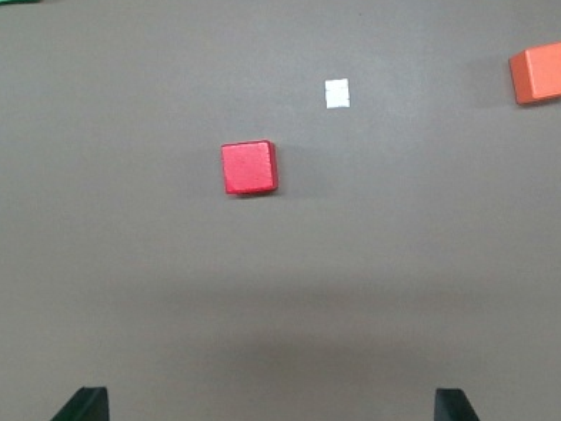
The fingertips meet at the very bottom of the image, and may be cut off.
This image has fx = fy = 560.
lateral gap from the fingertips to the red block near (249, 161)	49 mm to the left
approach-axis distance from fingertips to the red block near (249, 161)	394 mm
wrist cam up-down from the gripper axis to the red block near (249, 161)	59 mm up
